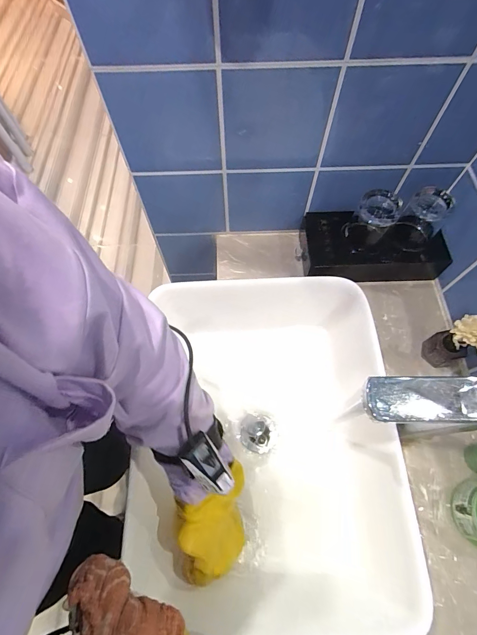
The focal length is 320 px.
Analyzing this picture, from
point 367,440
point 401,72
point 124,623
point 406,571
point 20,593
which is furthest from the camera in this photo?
point 401,72

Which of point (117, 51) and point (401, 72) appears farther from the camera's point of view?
point (401, 72)

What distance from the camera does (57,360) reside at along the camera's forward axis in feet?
0.694

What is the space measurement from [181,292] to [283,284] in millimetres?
173

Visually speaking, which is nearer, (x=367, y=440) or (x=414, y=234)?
(x=367, y=440)

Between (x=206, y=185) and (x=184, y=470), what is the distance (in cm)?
43.7

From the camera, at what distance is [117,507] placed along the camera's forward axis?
108.8cm

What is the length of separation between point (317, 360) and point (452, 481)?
0.259m

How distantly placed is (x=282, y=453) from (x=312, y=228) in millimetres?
395

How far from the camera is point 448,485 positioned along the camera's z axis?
0.466 metres

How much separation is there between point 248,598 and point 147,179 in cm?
62.0

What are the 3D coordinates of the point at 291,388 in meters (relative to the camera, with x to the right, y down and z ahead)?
(0.096, 0.127, 0.576)

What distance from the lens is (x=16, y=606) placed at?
187 mm

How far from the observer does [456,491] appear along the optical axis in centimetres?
46.2

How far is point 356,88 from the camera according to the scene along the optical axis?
0.597 meters

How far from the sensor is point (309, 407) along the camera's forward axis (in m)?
0.560

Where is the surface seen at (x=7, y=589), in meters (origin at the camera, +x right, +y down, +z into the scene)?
(-0.129, 0.152, 0.180)

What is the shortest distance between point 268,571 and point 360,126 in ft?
2.669

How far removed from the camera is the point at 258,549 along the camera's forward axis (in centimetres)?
46.7

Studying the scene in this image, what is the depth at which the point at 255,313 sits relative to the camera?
0.582m

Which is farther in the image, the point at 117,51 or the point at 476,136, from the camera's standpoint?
the point at 476,136

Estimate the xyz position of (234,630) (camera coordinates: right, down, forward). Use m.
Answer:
(-0.005, 0.362, 0.372)

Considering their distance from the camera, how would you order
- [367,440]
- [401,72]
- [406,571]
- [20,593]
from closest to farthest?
[20,593], [406,571], [367,440], [401,72]
